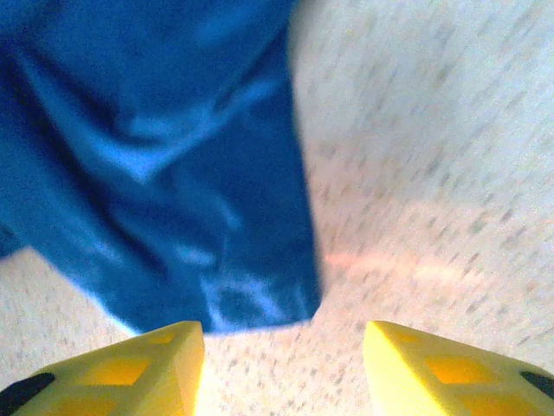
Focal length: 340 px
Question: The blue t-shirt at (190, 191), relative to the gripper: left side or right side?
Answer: The answer is left.

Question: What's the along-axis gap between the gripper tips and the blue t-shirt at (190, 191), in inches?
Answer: 2.5 in in the pointing direction.

